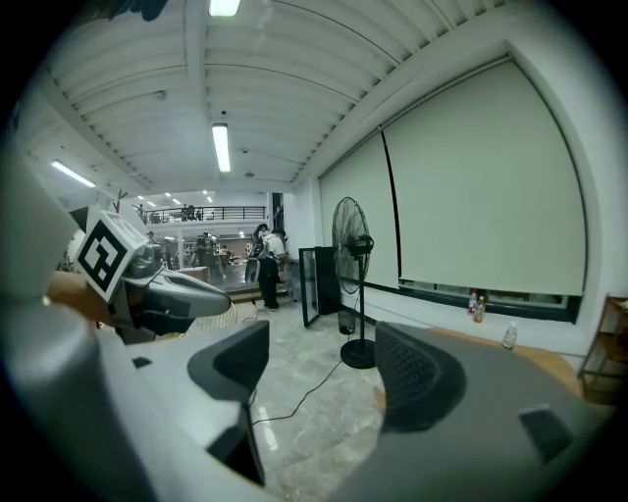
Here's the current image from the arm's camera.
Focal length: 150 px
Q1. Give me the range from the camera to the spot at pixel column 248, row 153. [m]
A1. 2.4

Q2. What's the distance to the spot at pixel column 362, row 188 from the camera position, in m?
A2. 2.0

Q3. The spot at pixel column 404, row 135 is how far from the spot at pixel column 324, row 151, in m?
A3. 1.5

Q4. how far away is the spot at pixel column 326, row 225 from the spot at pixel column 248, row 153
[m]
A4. 2.1

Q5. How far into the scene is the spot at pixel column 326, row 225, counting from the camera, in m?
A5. 3.0

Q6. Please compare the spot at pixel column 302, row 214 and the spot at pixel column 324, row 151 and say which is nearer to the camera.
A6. spot at pixel column 324, row 151

